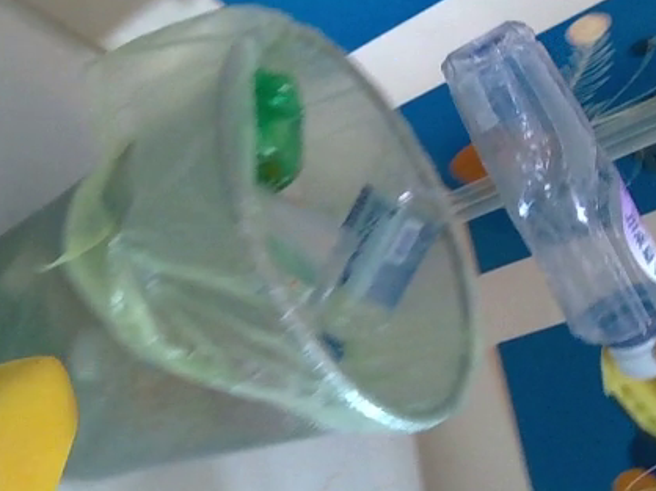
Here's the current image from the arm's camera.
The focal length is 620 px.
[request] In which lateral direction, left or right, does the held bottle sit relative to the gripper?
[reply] right
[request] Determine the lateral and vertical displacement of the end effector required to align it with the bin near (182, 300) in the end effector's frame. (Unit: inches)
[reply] 3.6 inches to the left / 4.5 inches down
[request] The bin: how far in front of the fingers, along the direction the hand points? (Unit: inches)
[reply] ~6.3 inches
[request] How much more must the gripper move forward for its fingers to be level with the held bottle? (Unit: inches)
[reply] ~7.2 inches
